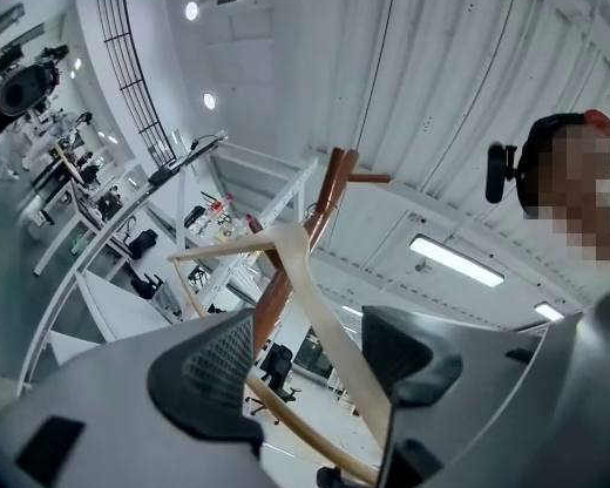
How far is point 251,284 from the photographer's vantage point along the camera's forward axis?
0.680 metres

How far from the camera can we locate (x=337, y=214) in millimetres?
2377

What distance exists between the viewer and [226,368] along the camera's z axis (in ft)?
0.226

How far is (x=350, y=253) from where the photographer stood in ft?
9.937

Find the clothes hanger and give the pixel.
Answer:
(306, 282)

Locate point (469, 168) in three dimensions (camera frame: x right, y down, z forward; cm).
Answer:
(136.9, -59.6, 105.2)

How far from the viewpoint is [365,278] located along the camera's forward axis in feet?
10.286

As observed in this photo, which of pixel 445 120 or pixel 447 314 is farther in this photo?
pixel 447 314

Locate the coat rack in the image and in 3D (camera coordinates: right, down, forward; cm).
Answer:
(333, 176), at (4.0, -9.5, 23.5)

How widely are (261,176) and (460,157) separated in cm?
153.5

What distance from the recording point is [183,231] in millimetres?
542

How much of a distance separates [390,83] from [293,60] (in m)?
0.812

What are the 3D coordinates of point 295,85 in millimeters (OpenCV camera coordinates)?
(-100, -1392, 1203)

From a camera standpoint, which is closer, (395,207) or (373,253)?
(395,207)

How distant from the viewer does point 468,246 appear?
1.475 metres

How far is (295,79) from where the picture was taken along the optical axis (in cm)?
115.7

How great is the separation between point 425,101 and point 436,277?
8.070 ft

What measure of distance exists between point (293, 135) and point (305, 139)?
145 millimetres

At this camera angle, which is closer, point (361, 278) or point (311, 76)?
point (311, 76)
